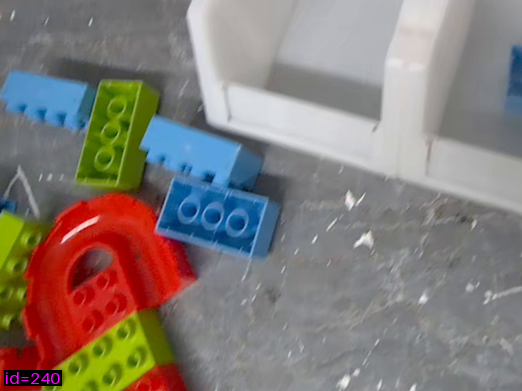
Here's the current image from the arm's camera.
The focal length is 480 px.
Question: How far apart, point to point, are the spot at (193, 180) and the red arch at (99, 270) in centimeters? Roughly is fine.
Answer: 9 centimeters

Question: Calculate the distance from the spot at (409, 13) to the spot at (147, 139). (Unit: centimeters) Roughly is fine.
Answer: 18 centimeters

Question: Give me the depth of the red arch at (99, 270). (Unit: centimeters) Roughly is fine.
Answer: 35 centimeters

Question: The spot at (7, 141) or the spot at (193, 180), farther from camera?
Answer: the spot at (7, 141)

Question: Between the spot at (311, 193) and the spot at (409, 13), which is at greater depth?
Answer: the spot at (311, 193)

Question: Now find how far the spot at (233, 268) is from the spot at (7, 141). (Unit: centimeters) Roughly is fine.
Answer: 20 centimeters

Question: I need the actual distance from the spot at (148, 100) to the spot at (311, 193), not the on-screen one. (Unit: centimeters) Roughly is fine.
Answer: 13 centimeters

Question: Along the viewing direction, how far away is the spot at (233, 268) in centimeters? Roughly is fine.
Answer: 31 centimeters

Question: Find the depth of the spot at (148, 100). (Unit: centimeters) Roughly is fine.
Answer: 35 centimeters

